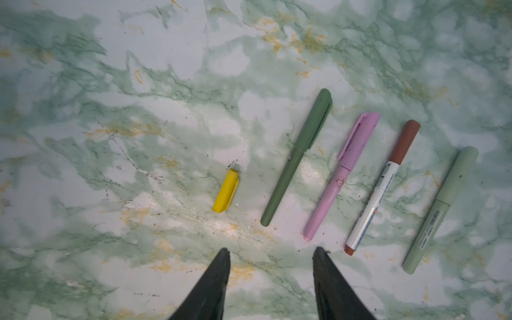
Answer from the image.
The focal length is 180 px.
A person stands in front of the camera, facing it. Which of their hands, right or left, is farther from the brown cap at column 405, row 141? right
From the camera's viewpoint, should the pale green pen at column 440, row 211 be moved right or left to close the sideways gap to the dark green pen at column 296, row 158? left
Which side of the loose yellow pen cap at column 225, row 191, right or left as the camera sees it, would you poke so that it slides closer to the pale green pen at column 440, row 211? left
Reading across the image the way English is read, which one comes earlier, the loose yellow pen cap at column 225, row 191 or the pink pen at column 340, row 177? the loose yellow pen cap
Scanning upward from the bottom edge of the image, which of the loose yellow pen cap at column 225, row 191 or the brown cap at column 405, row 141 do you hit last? the brown cap
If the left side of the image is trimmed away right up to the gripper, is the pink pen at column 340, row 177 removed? no
